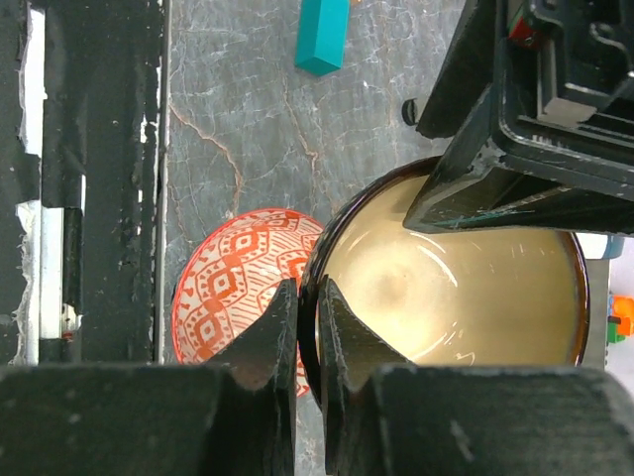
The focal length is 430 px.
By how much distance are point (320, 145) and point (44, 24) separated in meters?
0.18

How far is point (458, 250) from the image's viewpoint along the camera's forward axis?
17.3cm

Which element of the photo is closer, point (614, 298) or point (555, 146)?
point (555, 146)

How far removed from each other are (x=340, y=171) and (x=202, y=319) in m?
0.16

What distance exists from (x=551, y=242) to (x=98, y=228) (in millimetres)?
222

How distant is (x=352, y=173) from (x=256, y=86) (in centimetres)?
10.4

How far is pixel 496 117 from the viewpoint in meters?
0.09

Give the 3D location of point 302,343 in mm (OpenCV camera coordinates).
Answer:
(-3, 22, 89)

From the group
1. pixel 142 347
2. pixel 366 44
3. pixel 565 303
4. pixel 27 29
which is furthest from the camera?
pixel 366 44

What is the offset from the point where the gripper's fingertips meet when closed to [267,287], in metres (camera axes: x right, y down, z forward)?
(-0.031, 0.016, 0.143)

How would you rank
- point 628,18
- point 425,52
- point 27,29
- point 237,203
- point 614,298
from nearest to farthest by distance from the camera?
point 628,18, point 27,29, point 237,203, point 425,52, point 614,298

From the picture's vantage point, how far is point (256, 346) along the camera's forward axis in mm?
86

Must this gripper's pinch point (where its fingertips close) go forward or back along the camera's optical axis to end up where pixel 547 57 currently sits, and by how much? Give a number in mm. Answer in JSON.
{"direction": "back", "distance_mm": 58}

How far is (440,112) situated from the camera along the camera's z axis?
7.13 inches

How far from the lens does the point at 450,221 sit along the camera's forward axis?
157mm

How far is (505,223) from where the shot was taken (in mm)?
147

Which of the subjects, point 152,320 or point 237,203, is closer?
point 152,320

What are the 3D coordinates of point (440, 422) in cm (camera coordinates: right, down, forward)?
(0.9, 1.4, 3.1)

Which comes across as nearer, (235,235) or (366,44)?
(235,235)

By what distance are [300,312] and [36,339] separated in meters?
0.18

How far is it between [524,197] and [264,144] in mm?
199

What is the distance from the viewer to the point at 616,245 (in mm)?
329

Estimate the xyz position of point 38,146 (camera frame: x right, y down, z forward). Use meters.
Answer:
(-0.140, -0.046, 0.213)

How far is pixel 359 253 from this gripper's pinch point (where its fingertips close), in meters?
0.02

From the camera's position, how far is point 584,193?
126 millimetres

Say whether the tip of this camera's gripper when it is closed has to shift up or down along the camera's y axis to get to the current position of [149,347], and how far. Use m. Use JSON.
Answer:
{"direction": "down", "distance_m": 0.049}

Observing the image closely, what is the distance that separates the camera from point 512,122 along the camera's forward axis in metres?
0.09
